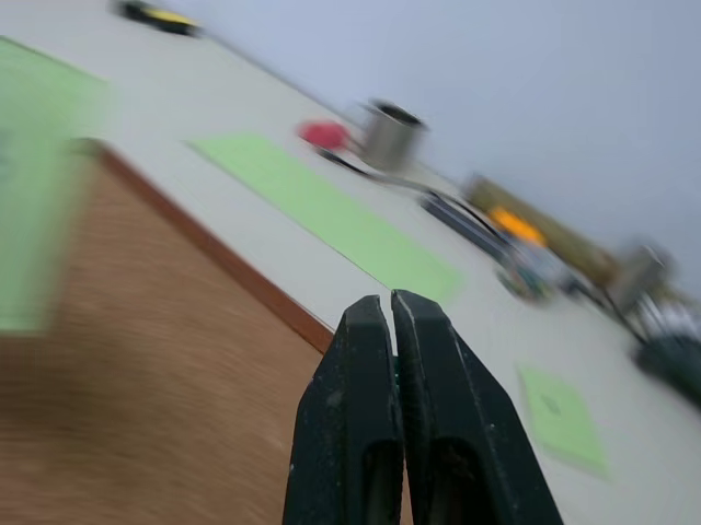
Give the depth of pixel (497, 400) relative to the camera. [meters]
Its depth is about 0.067 meters.
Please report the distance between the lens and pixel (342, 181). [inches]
It's 20.4 inches away.
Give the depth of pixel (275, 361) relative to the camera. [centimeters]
The camera is 24.6 centimeters from pixel (275, 361).
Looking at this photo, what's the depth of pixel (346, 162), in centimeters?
About 57.1 centimeters from the camera.
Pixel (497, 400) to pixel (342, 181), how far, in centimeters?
Best guess: 46.9 centimeters.
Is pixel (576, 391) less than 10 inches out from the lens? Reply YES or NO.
NO
